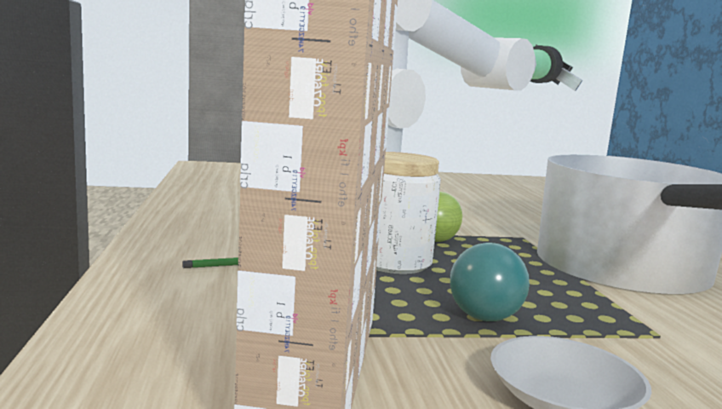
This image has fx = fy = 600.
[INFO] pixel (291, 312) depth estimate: 29.3 cm
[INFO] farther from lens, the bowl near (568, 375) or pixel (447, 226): Pixel (447, 226)
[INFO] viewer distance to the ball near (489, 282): 48.4 cm
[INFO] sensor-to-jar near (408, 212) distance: 60.2 cm
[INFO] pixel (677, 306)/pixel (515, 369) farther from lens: Pixel (677, 306)
